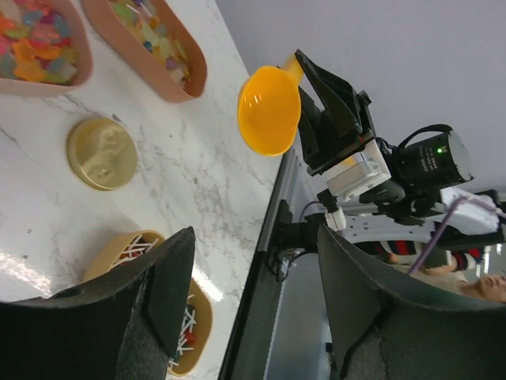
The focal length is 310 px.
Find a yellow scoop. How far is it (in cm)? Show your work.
Location: (269, 98)
Endpoints: (238, 102), (301, 106)
Size in the image = √((301 - 238)² + (106 - 102)²) = 63 px
Physical size ≈ 5.8 cm
Distance = focal length × physical size / size in the image = 310 × 5.8 / 63 = 28.5 cm
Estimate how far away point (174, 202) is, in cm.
45.7
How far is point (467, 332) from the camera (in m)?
0.046
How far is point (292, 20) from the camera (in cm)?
69.2
